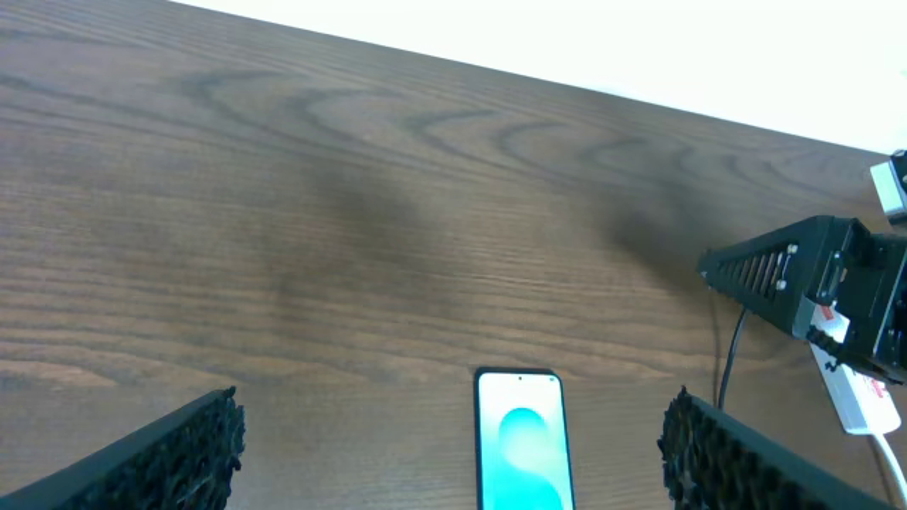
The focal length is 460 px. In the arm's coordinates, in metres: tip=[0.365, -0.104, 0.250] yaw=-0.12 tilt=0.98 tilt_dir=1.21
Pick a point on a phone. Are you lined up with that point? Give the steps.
Phone: pixel (525, 479)
Going straight down, the gripper lands at: (327, 469)
Error right in the image ≈ 0.145 m
Error up in the image ≈ -0.005 m
Image right, in the arm's axes = (cos(yaw), sin(yaw)) = (cos(-0.12), sin(-0.12)) = (0.993, -0.120)
Image up, in the arm's axes = (-sin(yaw), cos(yaw)) = (0.120, 0.993)
Move = error right * image right + error up * image up = 0.145 * (0.993, -0.120) + (-0.005) * (0.120, 0.993) = (0.143, -0.022) m
Target = tip + move = (0.365, -0.104) + (0.143, -0.022) = (0.508, -0.126) m
Length of the move = sqrt(0.143^2 + (-0.022)^2) = 0.145 m
Lined up (within 0.02 m)? 0.145 >= 0.02, so no
